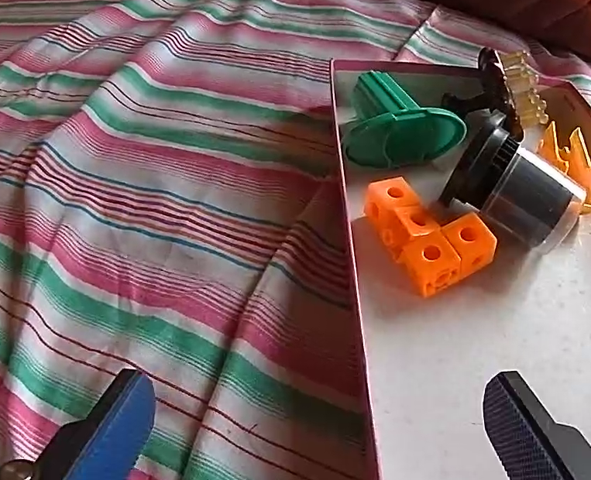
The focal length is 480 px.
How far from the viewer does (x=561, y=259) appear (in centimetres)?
22.8

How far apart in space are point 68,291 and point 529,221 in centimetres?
22.8

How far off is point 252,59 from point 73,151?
16.3 centimetres

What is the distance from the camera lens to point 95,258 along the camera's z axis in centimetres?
23.2

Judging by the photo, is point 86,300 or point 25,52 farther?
point 25,52

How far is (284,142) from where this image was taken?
294 millimetres

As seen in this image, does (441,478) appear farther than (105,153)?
No

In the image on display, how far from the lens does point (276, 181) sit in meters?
0.27

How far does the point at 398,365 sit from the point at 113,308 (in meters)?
0.13

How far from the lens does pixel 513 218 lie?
0.21 meters

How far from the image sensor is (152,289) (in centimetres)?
21.7

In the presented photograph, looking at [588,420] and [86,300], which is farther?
[86,300]

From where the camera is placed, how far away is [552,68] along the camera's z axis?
0.39 m

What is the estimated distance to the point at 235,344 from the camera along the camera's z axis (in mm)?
192

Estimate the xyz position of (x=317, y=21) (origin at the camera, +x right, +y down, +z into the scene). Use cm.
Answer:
(1.9, -20.5, 41.3)

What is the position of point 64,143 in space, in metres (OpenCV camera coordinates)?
(-0.151, -0.063, 0.281)
